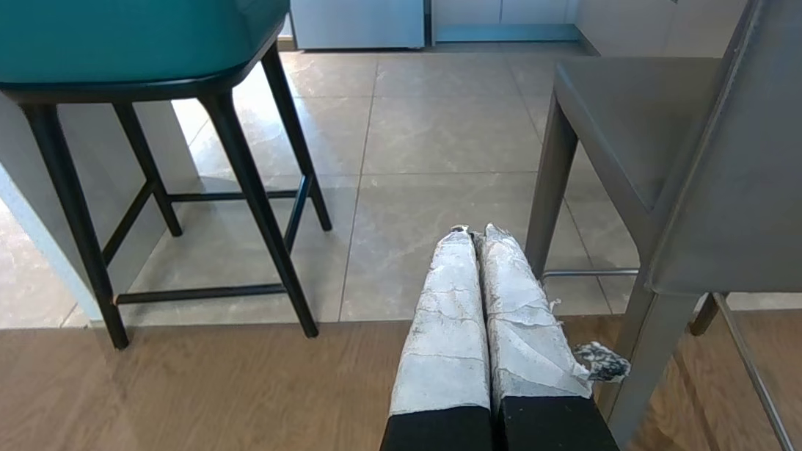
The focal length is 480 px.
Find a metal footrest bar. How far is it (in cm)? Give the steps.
Location: (263, 289)
Endpoints: (115, 299), (285, 287)
Apparent span = sqrt((285 - 115)**2 + (299 - 287)**2) = 170 px
True span ~ 32.1 cm
Distance = focal length * true span / apparent span = 480 * 32.1 / 170 = 90.6 cm
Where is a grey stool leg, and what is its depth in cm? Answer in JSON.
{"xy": [560, 142], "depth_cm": 68.4}
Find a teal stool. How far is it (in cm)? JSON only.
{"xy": [119, 52], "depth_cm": 58.7}
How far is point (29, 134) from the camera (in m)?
0.825
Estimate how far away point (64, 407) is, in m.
0.874
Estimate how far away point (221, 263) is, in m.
1.155
